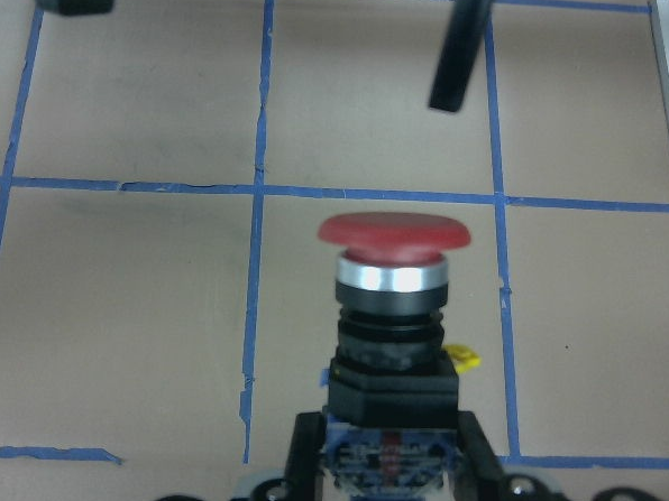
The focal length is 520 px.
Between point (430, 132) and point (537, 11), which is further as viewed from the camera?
point (537, 11)

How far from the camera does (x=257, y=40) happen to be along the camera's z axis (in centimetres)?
55.3

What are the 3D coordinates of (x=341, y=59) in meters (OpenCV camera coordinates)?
(0.008, -0.201, 0.552)

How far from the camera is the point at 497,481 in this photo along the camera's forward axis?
4.50 inches

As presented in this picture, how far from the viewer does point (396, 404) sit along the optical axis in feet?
0.42

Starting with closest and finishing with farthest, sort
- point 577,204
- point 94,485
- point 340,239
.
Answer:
point 340,239, point 94,485, point 577,204

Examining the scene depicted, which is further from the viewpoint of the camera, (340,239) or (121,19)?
(121,19)

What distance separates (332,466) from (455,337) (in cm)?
36.9

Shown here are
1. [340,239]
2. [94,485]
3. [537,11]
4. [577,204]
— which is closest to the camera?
[340,239]

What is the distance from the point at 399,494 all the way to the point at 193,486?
0.36m

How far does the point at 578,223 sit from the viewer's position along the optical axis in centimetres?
51.7

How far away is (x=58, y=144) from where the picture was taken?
20.20 inches

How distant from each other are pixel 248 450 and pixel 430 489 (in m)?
0.35

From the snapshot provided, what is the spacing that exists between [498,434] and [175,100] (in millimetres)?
447

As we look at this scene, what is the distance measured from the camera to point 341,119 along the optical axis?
21.03 inches

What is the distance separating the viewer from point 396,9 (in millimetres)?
571

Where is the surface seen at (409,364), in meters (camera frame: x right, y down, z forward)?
(0.018, 0.028, 0.128)

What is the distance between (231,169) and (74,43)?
0.22m

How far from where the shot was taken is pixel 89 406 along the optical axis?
1.482 ft

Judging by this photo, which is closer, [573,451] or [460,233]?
[460,233]

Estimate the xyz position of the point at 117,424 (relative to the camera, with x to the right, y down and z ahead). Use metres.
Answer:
(-0.187, 0.150, 0.449)

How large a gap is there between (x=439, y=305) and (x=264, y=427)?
0.37 meters

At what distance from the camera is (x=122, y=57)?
540mm
